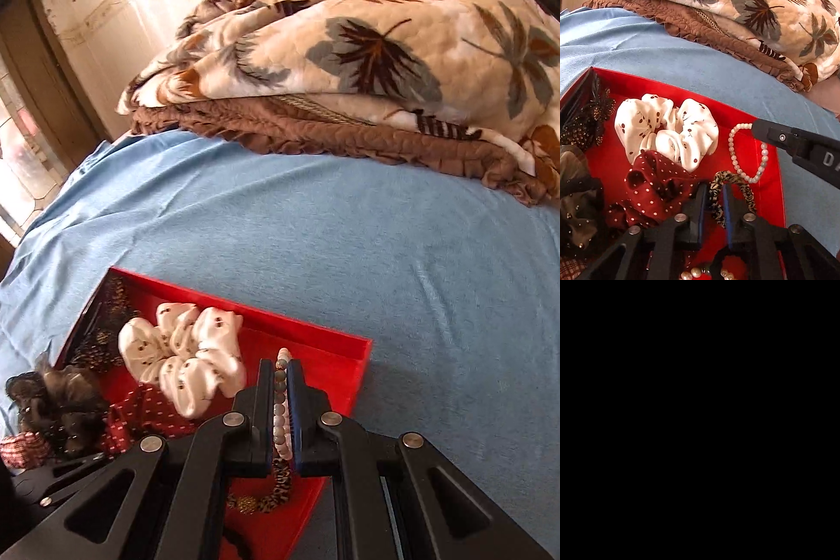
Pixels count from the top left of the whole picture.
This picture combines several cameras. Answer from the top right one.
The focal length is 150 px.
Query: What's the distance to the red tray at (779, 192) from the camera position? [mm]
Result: 130mm
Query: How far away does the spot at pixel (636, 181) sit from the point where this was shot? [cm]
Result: 9cm
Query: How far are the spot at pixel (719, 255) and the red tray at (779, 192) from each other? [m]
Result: 0.08m
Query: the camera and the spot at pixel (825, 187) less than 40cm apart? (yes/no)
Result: yes
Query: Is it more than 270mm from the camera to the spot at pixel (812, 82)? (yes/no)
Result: yes
